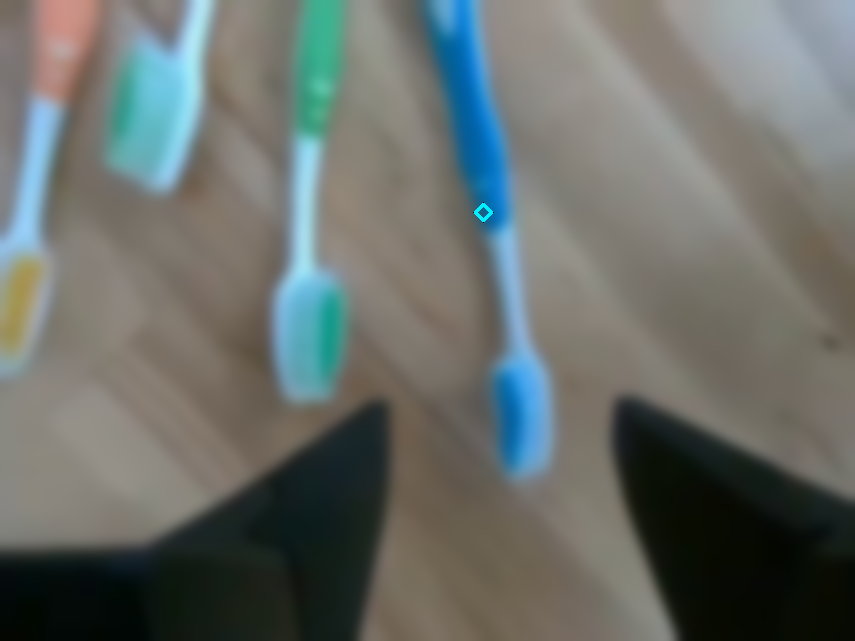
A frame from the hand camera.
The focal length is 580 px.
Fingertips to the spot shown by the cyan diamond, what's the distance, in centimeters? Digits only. 5.8
